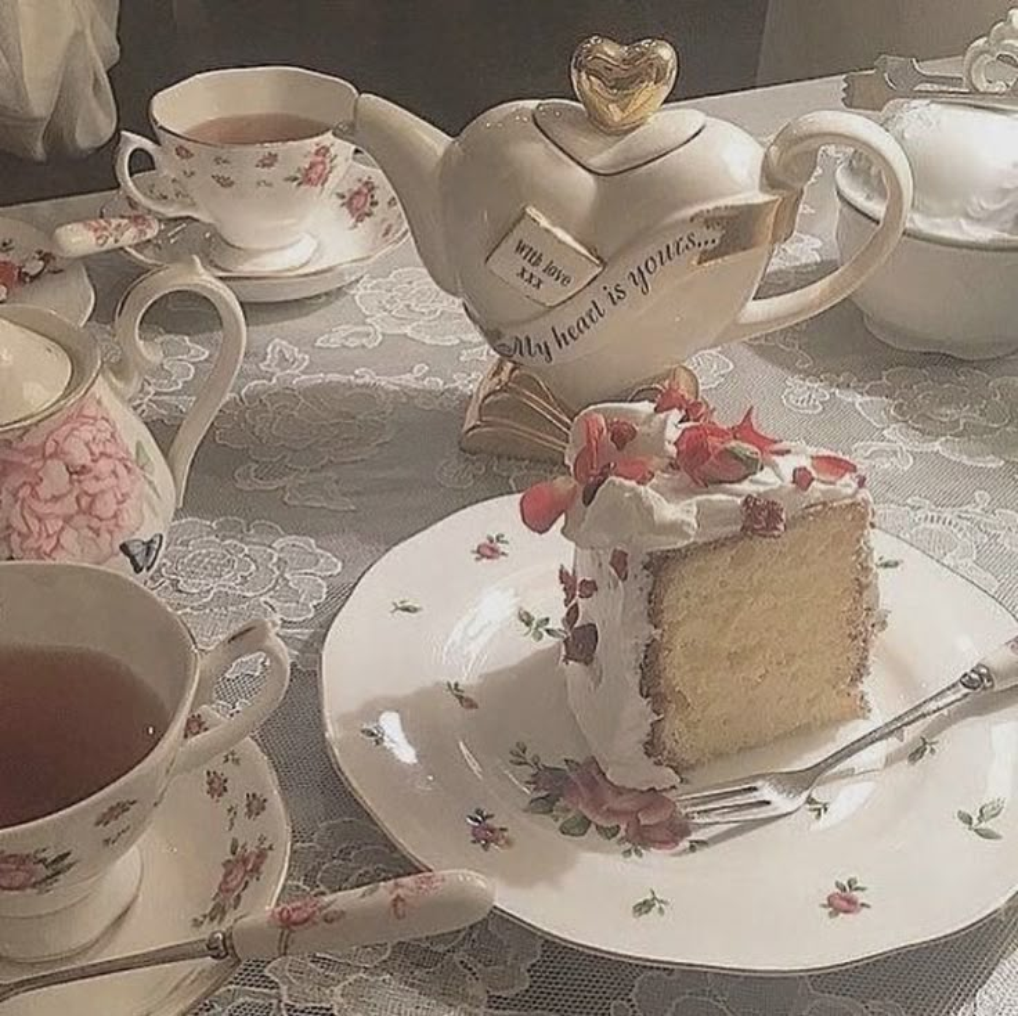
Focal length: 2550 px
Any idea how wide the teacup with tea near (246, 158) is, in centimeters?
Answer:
About 10.4cm
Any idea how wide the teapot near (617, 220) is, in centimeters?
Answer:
About 18.9cm
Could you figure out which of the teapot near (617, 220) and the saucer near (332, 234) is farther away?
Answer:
The saucer
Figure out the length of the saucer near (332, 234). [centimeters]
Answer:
About 13.0cm
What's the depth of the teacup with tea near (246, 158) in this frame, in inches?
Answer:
About 43.5in
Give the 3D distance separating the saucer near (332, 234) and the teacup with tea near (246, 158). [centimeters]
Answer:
About 8.3cm
